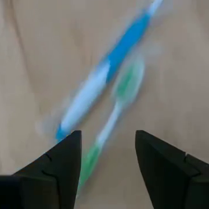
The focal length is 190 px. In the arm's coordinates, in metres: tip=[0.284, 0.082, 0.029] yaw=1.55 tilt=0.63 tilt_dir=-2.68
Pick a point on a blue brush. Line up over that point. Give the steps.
Blue brush: pixel (103, 68)
Going straight down, the gripper lands at: (118, 138)
Error right in the image ~ -0.010 m
Error up in the image ~ 0.055 m
Image right, in the arm's axes = (cos(yaw), sin(yaw)) = (cos(1.55), sin(1.55)) = (0.021, 1.000)
Image up, in the arm's axes = (-sin(yaw), cos(yaw)) = (-1.000, 0.021)
Move = error right * image right + error up * image up = -0.010 * (0.021, 1.000) + 0.055 * (-1.000, 0.021) = (-0.055, -0.009) m
Target = tip + move = (0.284, 0.082) + (-0.055, -0.009) = (0.229, 0.073) m
Distance to move = sqrt((-0.055)**2 + (-0.009)**2) = 0.056 m
Lined up to begin with (within 0.02 m)? 0.056 >= 0.02, so no
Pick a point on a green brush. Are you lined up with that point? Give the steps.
Green brush: pixel (126, 87)
Going straight down, the gripper lands at: (118, 138)
Error right in the image ~ 0.007 m
Error up in the image ~ 0.038 m
Image right, in the arm's axes = (cos(yaw), sin(yaw)) = (cos(1.55), sin(1.55)) = (0.021, 1.000)
Image up, in the arm's axes = (-sin(yaw), cos(yaw)) = (-1.000, 0.021)
Move = error right * image right + error up * image up = 0.007 * (0.021, 1.000) + 0.038 * (-1.000, 0.021) = (-0.038, 0.008) m
Target = tip + move = (0.284, 0.082) + (-0.038, 0.008) = (0.246, 0.090) m
Distance to move = sqrt((-0.038)**2 + 0.008**2) = 0.039 m
Lined up (within 0.02 m)? 0.039 >= 0.02, so no
